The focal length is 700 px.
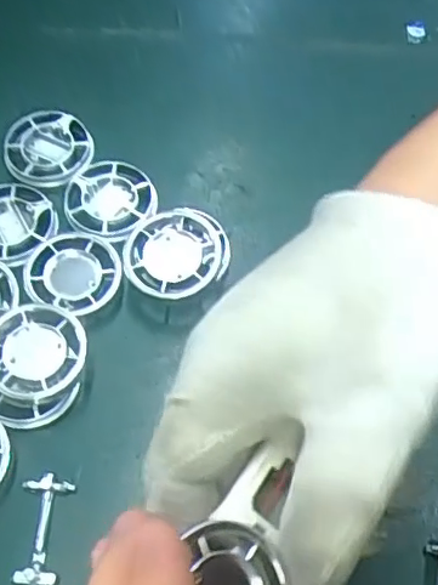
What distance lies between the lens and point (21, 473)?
0.818 ft

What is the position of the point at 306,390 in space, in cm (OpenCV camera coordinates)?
(2.3, 2.5, 18.0)

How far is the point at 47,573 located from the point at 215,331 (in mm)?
110

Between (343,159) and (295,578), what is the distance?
28.8 centimetres

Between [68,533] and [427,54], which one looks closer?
[68,533]

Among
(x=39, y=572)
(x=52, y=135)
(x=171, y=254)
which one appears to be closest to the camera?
(x=39, y=572)

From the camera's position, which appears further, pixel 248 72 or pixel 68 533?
pixel 248 72

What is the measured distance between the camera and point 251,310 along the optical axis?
0.650 ft

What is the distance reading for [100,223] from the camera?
0.970 feet

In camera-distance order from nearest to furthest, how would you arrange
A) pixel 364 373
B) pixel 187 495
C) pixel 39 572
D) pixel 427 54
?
pixel 364 373
pixel 187 495
pixel 39 572
pixel 427 54

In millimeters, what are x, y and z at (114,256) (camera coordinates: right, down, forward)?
(-43, -14, 286)

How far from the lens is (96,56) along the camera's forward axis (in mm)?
367

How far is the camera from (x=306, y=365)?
0.181 metres

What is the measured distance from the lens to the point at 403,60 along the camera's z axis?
0.356m

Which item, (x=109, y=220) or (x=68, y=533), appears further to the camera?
(x=109, y=220)

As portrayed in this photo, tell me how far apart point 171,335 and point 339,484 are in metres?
0.129

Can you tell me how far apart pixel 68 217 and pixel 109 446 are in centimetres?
10.0

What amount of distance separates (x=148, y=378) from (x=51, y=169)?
10.6 cm

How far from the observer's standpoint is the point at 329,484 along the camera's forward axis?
0.559ft

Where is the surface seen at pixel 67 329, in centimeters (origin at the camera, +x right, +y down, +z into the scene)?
(-5.7, 1.4, 26.2)

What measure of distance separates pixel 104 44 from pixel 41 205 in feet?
0.350

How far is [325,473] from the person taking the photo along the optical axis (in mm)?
172

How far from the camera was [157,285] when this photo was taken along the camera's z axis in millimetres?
273
